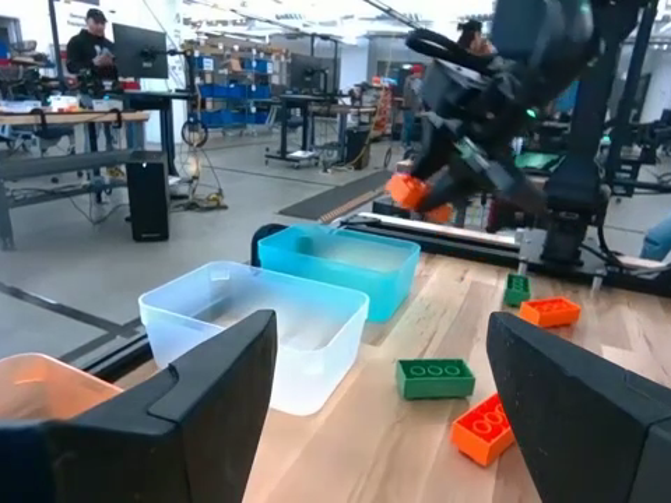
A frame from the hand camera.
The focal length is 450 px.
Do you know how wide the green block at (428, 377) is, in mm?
about 33 mm
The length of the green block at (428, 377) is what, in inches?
about 2.6 in
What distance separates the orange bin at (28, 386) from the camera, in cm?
about 31.3 cm
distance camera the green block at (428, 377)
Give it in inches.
about 15.4 in
